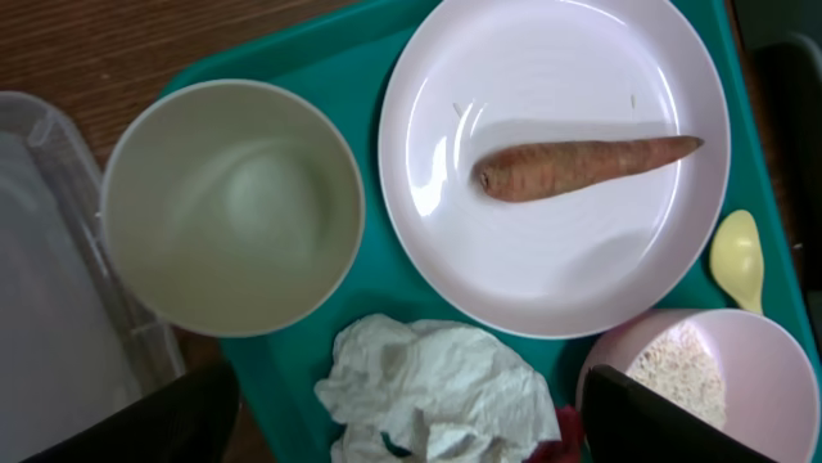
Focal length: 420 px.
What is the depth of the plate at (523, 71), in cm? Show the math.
Actual span ≈ 18.6 cm
Edge pixels: (380, 169), (728, 169)
Span in pixels = 728 - 380 = 348 px
Distance = focal length * actual span / span in pixels = 420 * 18.6 / 348 = 22.4 cm
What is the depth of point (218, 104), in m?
0.129
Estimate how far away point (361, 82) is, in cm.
20.9
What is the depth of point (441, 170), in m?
0.214
